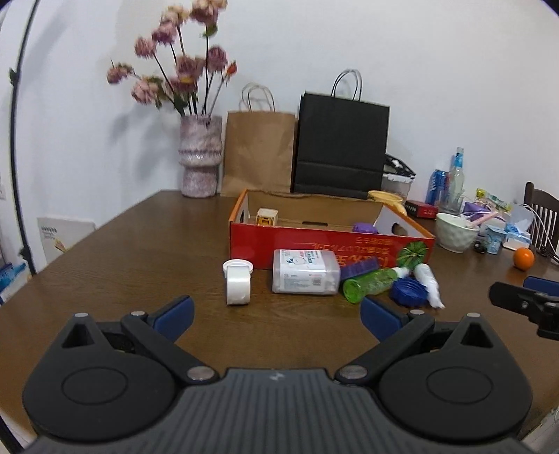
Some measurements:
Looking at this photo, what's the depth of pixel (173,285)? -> Close to 323 millimetres.
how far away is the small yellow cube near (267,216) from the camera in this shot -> The small yellow cube near (267,216) sits about 521 millimetres away.
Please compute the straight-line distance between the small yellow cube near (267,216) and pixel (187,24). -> Looks like 730 millimetres.
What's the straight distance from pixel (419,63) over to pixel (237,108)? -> About 651 millimetres, straight-line.
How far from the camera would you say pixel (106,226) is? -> Its depth is about 473 millimetres.
